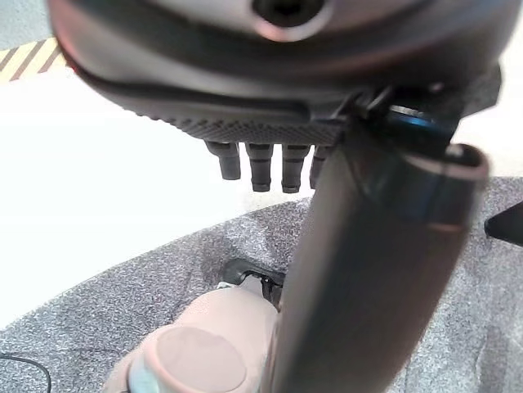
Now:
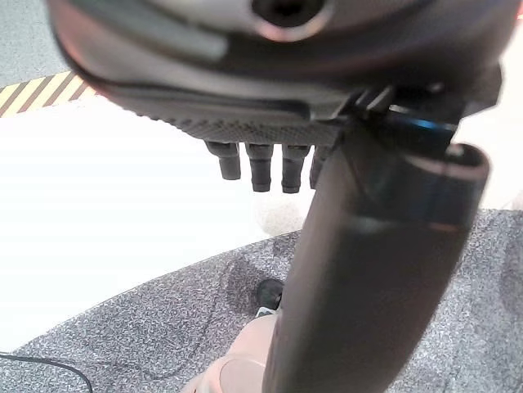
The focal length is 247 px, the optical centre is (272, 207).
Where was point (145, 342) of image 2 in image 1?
[109, 330]
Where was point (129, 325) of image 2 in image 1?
[91, 314]
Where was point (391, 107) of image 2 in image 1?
on the gripper
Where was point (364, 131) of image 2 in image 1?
on the gripper
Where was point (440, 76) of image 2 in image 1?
on the gripper
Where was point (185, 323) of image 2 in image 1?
[150, 309]
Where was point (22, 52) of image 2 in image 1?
out of view
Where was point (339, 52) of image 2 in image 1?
on the gripper
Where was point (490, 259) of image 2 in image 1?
hidden
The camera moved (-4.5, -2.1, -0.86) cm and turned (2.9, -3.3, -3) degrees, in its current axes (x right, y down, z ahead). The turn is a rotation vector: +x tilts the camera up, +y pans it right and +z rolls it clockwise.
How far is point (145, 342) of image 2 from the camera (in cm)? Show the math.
Match in image 1: (109, 330)
Lens distortion: small
Without the rotation = (109, 330) rotated by (-2.9, 3.3, 3) degrees = (119, 333)
Shift in x = 119 - 145 = -26 px
Pixels from centre = 119 - 272 = -153 px
Depth = (focal length × move right - pixels from centre × move ahead) / shift = (247 × (-4.5) - (-153) × (-0.86)) / (-26) = (-1111.5 - 131.58) / (-26) = -1243.08 / (-26) = 47.8 cm
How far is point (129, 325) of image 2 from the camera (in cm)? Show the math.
Match in image 1: (91, 314)
Lens distortion: small
Without the rotation = (91, 314) rotated by (-2.9, 3.3, 3) degrees = (103, 315)
Shift in x = 103 - 129 = -26 px
Pixels from centre = 103 - 272 = -169 px
Depth = (focal length × move right - pixels from centre × move ahead) / shift = (247 × (-4.5) - (-169) × (-0.86)) / (-26) = (-1111.5 - 145.34) / (-26) = -1256.84 / (-26) = 48.3 cm
